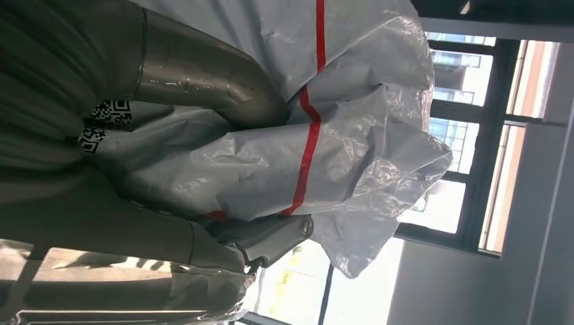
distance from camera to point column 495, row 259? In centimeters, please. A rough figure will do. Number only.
266
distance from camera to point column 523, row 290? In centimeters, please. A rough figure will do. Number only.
258
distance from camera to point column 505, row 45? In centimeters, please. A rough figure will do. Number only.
274
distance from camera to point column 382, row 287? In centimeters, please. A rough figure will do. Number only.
295
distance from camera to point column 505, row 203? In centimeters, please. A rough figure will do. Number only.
271
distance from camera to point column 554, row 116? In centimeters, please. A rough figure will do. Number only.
260
